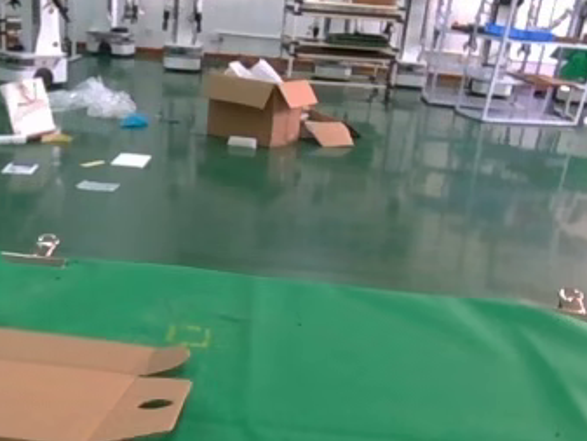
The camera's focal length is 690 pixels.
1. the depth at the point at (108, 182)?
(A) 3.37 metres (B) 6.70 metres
(A) 3.37 metres
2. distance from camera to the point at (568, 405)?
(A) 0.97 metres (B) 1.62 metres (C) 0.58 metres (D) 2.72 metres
(C) 0.58 metres
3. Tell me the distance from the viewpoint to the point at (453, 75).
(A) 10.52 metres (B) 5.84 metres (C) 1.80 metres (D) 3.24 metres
(B) 5.84 metres
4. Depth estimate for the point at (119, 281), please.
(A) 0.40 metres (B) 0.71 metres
(B) 0.71 metres
